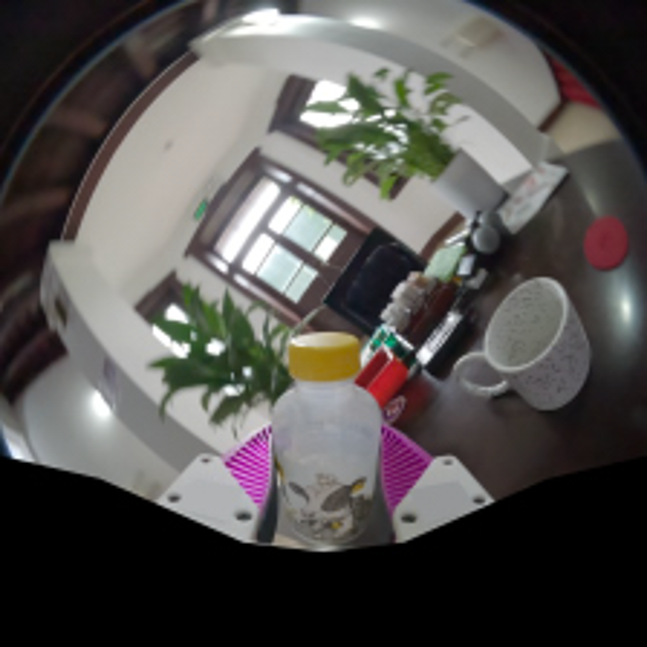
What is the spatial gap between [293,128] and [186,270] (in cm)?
303.2

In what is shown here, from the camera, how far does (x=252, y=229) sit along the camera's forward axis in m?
3.931

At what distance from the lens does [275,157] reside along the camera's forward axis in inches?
132.99

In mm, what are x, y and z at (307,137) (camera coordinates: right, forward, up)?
(-263, 3219, 2959)

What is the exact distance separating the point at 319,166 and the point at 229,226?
1.835 m

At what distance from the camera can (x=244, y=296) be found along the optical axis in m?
3.976

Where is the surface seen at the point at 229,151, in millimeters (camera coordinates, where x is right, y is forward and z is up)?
(-1596, 3313, 2893)

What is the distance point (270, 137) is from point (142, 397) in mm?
4129

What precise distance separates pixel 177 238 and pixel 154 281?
3.013 feet

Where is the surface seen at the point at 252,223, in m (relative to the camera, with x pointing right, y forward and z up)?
(-1.207, 3.936, 1.676)

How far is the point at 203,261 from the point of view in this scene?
3859 millimetres

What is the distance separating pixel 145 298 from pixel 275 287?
2.407 metres

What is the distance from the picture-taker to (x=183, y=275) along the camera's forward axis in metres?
3.914

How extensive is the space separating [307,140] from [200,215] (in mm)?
2175

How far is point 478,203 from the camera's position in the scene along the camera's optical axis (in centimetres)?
48.7

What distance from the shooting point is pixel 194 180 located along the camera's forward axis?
3176mm

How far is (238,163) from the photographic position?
3.434 m

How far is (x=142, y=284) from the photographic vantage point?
3777 mm
